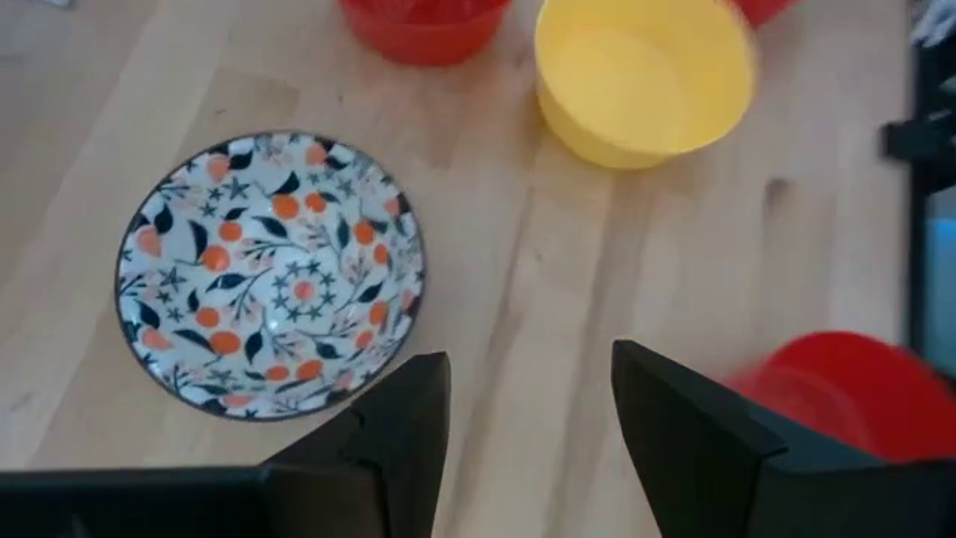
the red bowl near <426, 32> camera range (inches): 9.8
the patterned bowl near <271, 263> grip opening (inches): 4.6
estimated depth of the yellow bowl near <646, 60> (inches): 11.6
